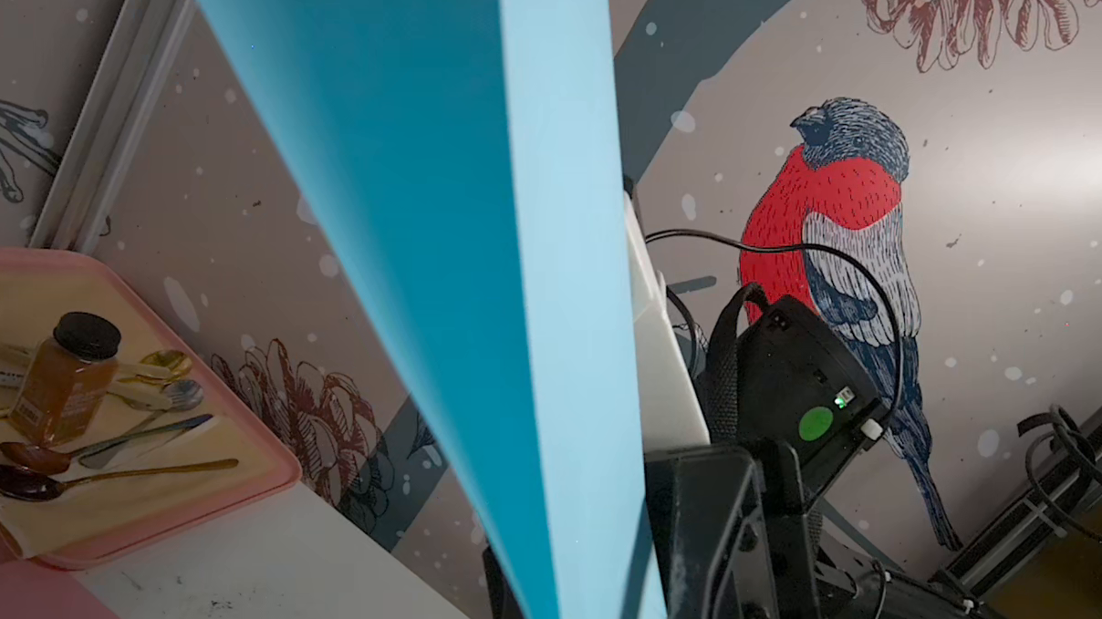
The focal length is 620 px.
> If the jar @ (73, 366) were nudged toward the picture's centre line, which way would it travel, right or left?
right
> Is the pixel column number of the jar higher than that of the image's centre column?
no
